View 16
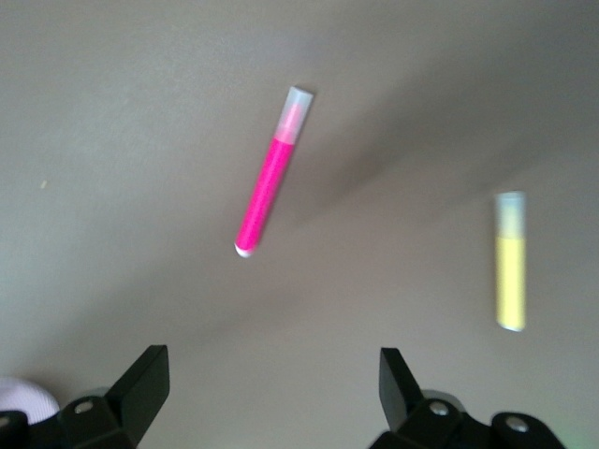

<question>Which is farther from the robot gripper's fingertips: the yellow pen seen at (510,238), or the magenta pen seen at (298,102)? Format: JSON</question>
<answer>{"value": "yellow pen"}</answer>
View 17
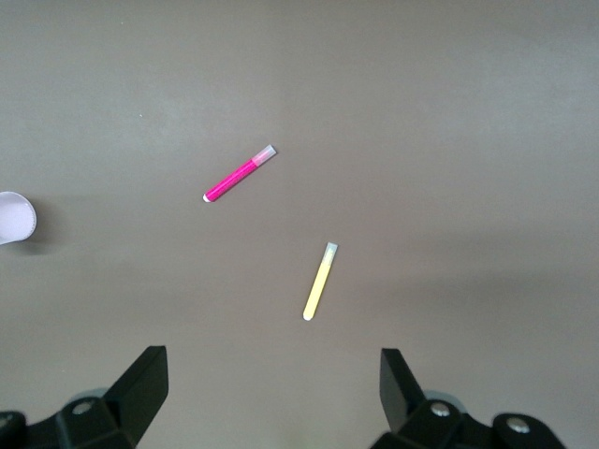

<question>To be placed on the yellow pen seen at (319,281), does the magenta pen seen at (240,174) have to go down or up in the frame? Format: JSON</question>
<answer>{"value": "down"}</answer>
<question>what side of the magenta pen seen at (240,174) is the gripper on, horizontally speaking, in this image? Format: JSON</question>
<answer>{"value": "right"}</answer>
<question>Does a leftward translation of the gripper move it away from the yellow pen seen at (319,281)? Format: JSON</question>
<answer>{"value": true}</answer>
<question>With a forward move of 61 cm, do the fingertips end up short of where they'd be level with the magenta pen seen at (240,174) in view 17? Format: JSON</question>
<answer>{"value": false}</answer>
